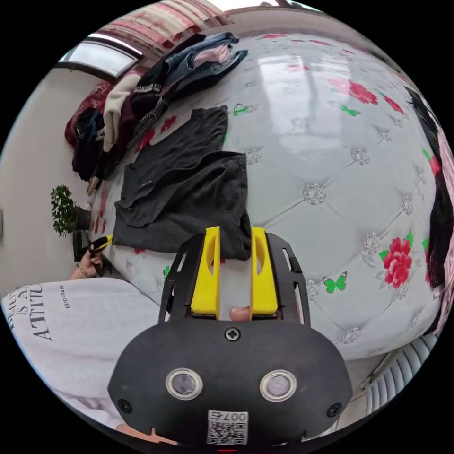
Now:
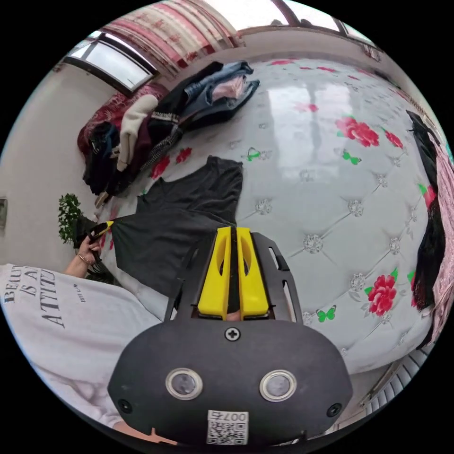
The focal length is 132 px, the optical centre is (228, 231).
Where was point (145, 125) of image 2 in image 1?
[129, 102]
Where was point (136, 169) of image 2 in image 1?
[122, 147]
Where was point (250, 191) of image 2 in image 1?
[237, 143]
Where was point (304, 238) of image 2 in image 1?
[303, 188]
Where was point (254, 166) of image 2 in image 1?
[241, 119]
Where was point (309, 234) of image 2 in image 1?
[309, 183]
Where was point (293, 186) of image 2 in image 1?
[285, 133]
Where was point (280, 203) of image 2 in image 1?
[271, 151]
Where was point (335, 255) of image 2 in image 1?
[342, 208]
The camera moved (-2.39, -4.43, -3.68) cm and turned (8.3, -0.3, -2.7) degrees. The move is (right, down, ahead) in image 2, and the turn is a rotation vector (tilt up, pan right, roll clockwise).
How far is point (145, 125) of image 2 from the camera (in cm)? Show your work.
Match in image 1: (129, 102)
Lens distortion: too large to triangulate
Estimated depth ≈ 39.7 cm
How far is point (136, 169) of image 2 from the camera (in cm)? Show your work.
Match in image 1: (122, 147)
Lens distortion: too large to triangulate
Estimated depth ≈ 55.3 cm
